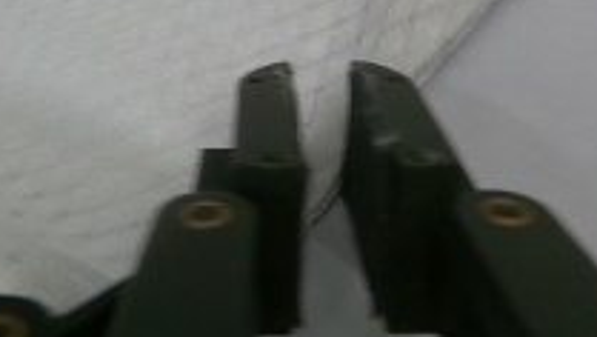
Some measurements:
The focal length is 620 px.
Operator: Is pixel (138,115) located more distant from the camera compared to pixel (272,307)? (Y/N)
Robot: Y
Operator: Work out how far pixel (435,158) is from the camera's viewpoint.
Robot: 7.6 centimetres
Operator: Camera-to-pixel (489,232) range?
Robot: 6.8 centimetres
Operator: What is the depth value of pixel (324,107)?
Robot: 10.3 centimetres
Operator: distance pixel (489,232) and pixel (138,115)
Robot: 6.2 centimetres
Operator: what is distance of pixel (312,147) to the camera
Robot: 10.1 centimetres
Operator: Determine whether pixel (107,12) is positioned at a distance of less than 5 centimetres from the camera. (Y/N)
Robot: N
